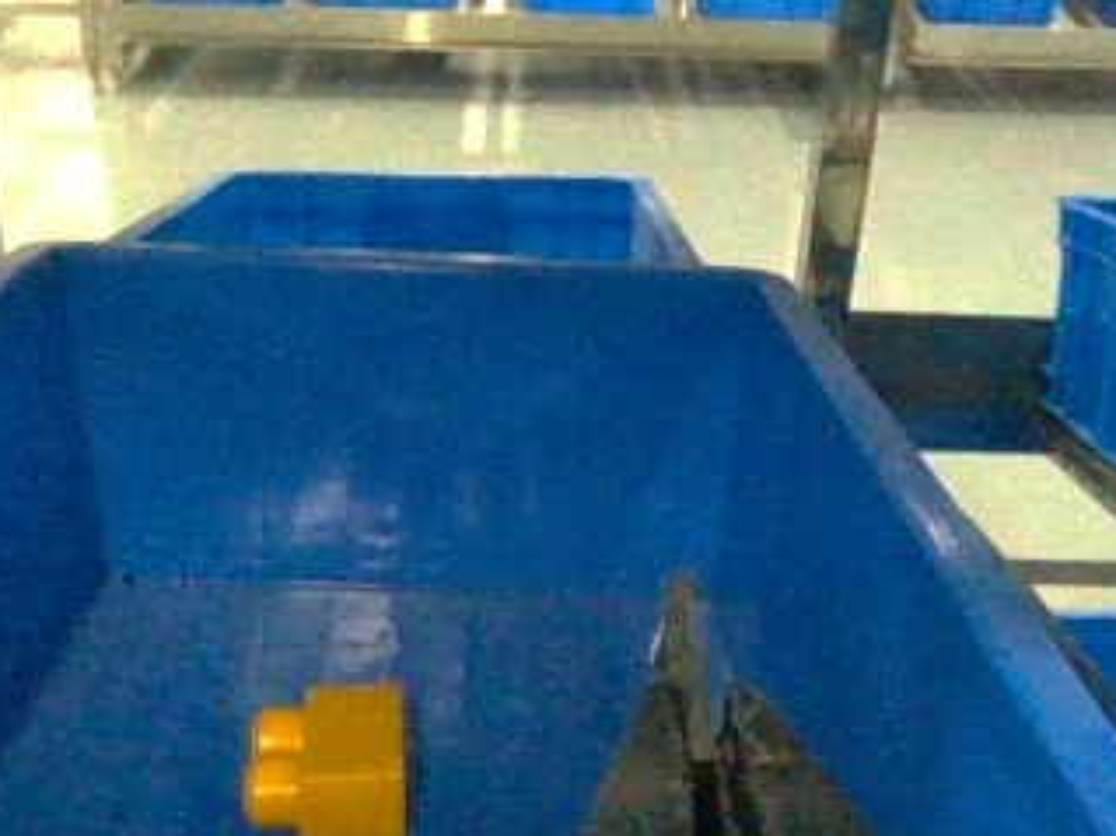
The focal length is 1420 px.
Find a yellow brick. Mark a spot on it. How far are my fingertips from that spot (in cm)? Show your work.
Where the fingertips would meet: at (695, 742), depth: about 10.0 cm
Yellow brick: at (327, 764), depth: about 51.3 cm
Ahead = object depth - fingertip depth = 51.3 - 10.0 = 41.3 cm
Right of the fingertips: about -9.8 cm
Down from the fingertips: about 10.2 cm
Distance = sqrt(ahead^2 + right^2 + down^2) = sqrt(41.3^2 + (-9.8)^2 + 10.2^2) = 43.7 cm
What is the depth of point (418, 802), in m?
0.548
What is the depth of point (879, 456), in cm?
44.9
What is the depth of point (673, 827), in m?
0.082
